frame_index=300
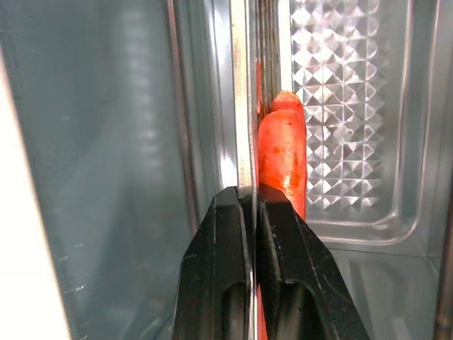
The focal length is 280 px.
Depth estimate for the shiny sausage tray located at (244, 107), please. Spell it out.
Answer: Eight centimetres
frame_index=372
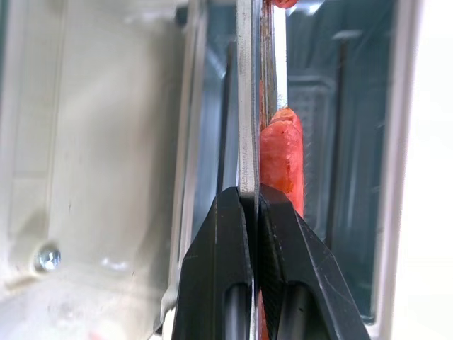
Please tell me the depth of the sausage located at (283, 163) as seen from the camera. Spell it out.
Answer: Ten centimetres
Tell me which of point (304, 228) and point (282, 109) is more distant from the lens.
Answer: Point (282, 109)
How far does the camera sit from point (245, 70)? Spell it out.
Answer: Eight centimetres
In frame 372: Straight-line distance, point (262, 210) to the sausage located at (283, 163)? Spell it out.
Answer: Three centimetres
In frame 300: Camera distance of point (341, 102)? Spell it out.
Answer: Twenty-three centimetres
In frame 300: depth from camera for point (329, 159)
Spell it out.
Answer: Twenty-four centimetres
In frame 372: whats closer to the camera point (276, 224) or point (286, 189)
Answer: Point (276, 224)
